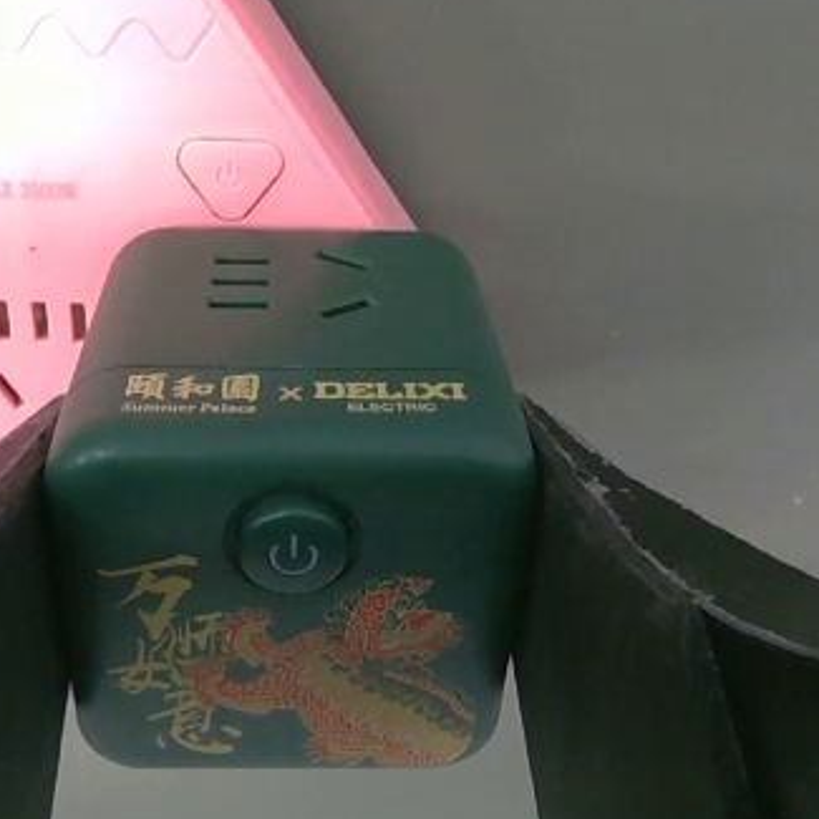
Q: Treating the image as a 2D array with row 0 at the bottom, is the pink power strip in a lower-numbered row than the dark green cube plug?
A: No.
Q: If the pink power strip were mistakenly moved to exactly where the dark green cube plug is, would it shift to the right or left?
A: Right.
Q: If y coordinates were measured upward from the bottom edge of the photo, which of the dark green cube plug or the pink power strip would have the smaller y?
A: The dark green cube plug.
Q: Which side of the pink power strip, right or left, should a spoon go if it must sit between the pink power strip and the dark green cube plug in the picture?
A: Right.
